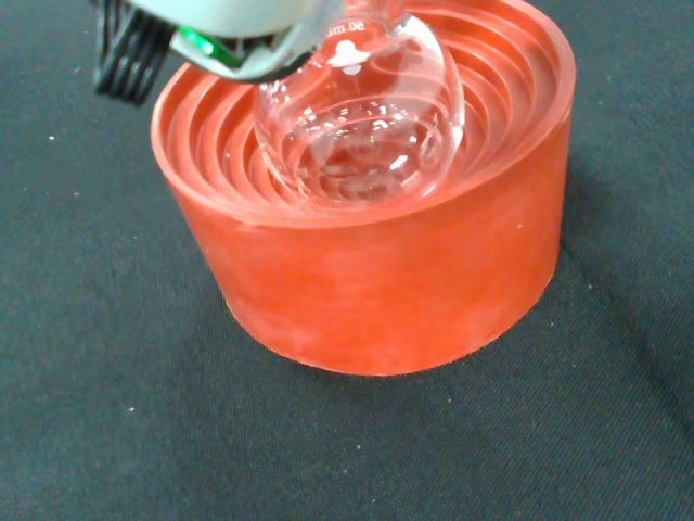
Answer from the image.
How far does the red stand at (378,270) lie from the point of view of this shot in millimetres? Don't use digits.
one hundred twenty-eight millimetres
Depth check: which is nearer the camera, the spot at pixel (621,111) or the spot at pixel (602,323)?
the spot at pixel (602,323)
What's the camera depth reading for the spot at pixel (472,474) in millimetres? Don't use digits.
one hundred thirty-five millimetres
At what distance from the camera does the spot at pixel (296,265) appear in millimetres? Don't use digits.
one hundred twenty-nine millimetres
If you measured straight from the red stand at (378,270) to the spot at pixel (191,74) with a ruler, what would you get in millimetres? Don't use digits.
seventy-five millimetres
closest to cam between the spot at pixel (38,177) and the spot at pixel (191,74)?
the spot at pixel (191,74)
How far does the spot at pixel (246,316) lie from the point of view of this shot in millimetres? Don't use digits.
one hundred fifty-nine millimetres
